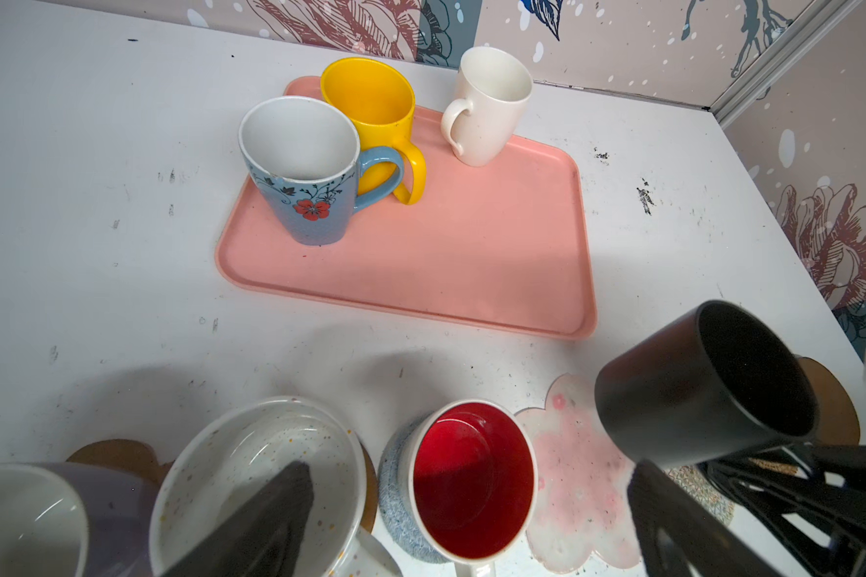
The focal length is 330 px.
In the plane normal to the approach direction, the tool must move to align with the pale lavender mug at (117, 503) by 17.8 centimeters to the left and 8.1 centimeters down.
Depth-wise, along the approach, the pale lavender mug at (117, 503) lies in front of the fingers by 4.5 centimeters.
